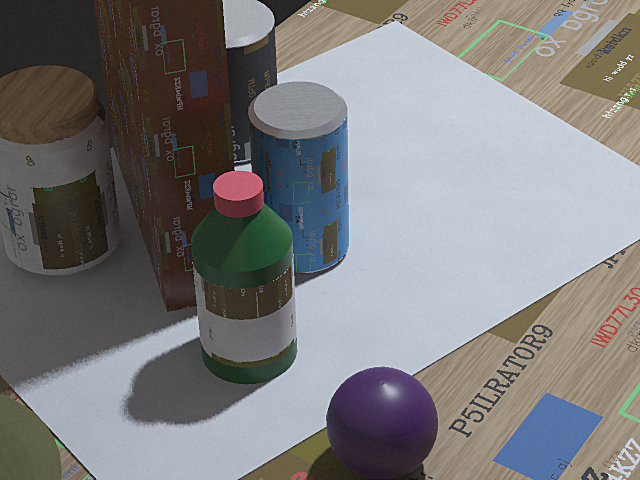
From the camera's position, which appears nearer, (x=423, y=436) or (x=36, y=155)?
(x=423, y=436)

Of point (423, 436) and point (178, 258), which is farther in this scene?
point (178, 258)

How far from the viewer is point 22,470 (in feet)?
3.003

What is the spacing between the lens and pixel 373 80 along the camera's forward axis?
1.254m

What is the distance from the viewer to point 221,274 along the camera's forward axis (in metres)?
0.925

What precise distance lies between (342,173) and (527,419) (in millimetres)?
208

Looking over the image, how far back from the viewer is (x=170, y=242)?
1.000 meters

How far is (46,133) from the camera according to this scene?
0.990m

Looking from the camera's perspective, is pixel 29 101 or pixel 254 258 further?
pixel 29 101

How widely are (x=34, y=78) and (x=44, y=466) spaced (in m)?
0.274

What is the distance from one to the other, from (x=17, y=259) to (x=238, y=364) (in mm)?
196

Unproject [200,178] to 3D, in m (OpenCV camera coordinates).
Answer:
(-0.076, -0.039, 0.975)

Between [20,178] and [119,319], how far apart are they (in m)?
0.116

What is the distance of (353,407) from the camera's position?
0.881 metres

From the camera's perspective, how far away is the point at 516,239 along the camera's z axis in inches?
42.87

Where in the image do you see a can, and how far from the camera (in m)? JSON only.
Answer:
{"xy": [304, 167], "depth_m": 1.002}

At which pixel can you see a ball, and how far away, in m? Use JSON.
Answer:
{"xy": [382, 423], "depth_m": 0.874}

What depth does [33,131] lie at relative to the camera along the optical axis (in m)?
0.988

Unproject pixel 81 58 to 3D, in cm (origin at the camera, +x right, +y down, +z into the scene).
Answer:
(-47.3, -36.0, 302.6)
